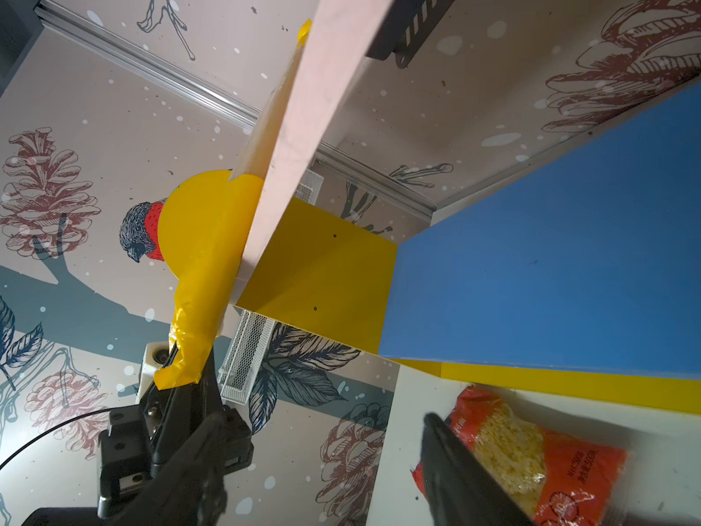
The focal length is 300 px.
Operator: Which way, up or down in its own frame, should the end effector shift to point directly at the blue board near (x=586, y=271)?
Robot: Move down.
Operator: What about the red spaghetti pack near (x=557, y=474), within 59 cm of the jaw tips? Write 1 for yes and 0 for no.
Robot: 1
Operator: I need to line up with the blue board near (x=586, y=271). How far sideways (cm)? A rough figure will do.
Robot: Maybe 22 cm right.
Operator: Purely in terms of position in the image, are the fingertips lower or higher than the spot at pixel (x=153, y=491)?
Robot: In the image, the fingertips appear higher than the spot at pixel (x=153, y=491).
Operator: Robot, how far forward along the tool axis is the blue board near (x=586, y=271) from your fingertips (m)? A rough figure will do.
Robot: Around 0.16 m forward.
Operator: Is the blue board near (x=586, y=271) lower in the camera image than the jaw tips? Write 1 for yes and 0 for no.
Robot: 0.
